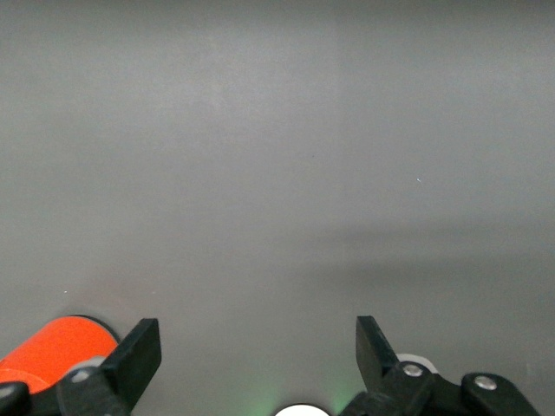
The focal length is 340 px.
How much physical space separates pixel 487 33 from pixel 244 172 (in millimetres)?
460

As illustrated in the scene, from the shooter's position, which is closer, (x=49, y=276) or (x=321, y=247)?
(x=321, y=247)

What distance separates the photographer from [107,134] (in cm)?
60.6

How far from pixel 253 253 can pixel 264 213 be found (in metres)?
0.080

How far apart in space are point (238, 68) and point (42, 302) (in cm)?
60.9

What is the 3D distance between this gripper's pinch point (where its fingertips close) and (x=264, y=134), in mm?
470

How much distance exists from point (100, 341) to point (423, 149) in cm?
69.9

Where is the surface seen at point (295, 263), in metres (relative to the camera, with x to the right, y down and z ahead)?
(0.029, 0.099, 0.638)

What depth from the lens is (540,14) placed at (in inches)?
20.87

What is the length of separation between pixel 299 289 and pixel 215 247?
0.180 metres

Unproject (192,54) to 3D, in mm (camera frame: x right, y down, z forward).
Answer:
(-150, -268, 569)

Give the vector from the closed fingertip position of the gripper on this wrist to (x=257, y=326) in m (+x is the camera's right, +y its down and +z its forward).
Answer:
(-0.034, 0.166, 0.505)

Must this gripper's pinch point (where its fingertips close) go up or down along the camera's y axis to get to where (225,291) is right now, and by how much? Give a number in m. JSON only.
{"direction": "down", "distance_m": 0.094}

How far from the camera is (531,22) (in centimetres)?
53.3

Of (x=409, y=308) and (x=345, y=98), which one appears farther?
(x=409, y=308)

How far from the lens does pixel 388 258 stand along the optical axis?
2.052 feet

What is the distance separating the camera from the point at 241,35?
55.9cm

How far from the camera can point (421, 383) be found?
0.099 metres

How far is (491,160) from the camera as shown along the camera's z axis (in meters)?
0.579

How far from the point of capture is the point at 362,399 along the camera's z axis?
85 millimetres

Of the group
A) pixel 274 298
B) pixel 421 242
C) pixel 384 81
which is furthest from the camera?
pixel 274 298

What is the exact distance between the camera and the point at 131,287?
2.187 ft

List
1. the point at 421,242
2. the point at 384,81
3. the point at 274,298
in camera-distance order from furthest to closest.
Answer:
1. the point at 274,298
2. the point at 421,242
3. the point at 384,81

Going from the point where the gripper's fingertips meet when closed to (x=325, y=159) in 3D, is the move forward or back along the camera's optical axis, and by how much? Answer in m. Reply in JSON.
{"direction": "forward", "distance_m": 0.430}

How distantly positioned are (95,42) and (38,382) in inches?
22.22

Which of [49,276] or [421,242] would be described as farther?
[49,276]

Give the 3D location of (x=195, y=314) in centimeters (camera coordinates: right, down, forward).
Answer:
(-16.9, 20.5, 67.1)
